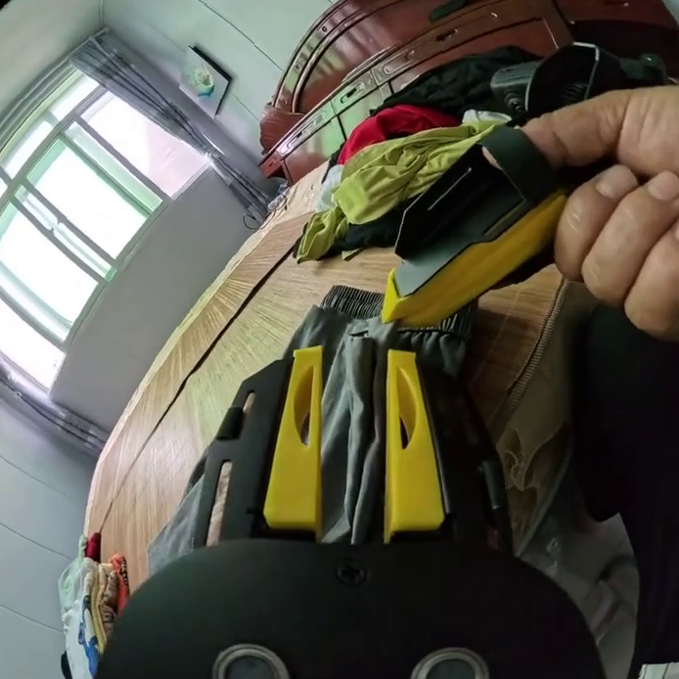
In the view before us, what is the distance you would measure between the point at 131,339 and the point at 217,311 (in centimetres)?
173.4

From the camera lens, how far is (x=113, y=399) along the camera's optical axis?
2130mm

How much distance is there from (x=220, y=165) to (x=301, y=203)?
1503mm

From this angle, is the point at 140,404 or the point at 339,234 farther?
the point at 140,404

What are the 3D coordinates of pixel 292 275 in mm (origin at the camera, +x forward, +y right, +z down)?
(775, -136, -184)

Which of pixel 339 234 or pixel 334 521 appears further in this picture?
pixel 339 234

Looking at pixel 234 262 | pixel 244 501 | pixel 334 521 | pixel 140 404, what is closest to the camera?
pixel 244 501

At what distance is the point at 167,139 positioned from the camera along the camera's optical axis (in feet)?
6.604

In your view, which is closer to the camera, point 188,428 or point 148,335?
point 188,428

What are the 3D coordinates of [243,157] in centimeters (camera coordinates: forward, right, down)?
(228.3, -94.5, -178.3)

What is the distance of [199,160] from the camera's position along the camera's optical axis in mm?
2241

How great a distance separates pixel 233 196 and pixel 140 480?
8.311 feet

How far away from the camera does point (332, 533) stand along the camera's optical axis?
0.662ft

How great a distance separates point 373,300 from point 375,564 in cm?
34.2

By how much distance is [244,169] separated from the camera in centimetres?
231.6

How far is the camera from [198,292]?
7.789 feet

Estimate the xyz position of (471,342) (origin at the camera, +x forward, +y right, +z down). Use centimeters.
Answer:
(26.5, 13.5, 0.2)

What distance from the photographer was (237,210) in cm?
242.6

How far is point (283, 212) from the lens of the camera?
65.04 inches

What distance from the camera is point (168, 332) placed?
2.295m

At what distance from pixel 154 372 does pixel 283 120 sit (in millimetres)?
1869

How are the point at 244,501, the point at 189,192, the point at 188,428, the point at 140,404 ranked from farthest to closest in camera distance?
1. the point at 189,192
2. the point at 140,404
3. the point at 188,428
4. the point at 244,501

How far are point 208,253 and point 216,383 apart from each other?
212.3 centimetres
